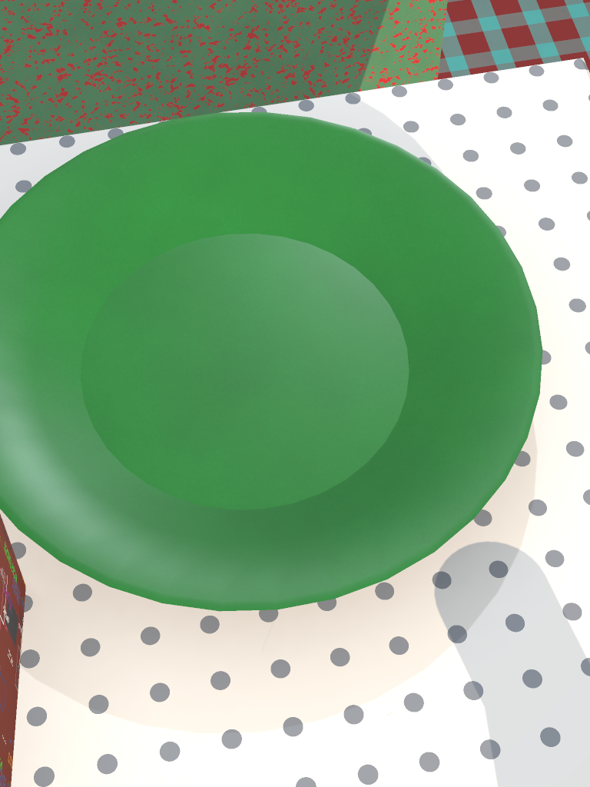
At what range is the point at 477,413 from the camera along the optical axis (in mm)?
444

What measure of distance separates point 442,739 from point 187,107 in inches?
18.22

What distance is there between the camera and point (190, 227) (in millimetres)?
491

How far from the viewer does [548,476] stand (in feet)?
1.473

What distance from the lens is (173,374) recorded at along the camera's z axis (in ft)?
1.517

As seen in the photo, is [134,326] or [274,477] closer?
[274,477]

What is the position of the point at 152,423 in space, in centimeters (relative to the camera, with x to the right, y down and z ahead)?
(-4.4, 0.9, 45.3)

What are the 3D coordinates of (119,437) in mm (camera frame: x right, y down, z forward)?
(-54, 14, 450)

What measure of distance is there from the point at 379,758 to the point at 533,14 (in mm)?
1219

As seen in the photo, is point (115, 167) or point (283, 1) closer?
point (115, 167)

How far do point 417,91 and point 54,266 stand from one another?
0.152 meters

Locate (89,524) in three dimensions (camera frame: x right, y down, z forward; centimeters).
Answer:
(-5.9, 3.8, 42.3)

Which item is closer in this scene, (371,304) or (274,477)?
(274,477)

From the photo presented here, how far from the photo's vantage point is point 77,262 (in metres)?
0.478

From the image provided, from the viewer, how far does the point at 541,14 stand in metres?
1.497

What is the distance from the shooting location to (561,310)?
0.482 meters

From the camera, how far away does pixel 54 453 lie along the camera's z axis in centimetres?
43.9

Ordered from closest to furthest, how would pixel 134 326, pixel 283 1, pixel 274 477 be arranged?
pixel 274 477, pixel 134 326, pixel 283 1

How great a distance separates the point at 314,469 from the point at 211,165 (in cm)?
11.7

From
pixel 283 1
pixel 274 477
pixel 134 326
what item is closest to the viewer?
pixel 274 477

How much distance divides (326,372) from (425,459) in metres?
0.046

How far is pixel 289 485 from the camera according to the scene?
1.450 feet

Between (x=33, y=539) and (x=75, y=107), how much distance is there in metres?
0.402
